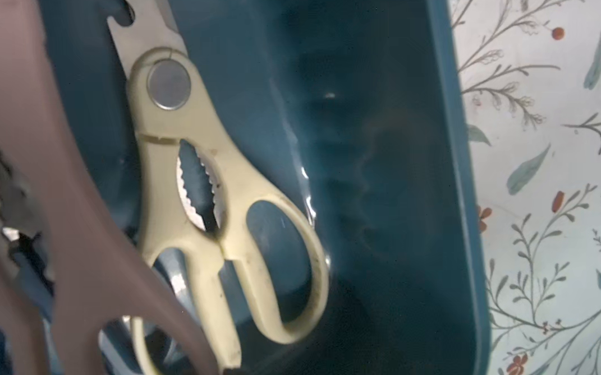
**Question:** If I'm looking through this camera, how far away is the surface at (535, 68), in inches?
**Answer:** 8.3in.

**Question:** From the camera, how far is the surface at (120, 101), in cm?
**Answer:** 11.3cm.

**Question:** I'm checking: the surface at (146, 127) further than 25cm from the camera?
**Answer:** No.

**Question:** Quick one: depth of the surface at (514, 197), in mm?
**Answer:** 227mm.

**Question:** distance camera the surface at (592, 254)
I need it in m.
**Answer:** 0.271m.

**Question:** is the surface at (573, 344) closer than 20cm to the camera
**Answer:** No.

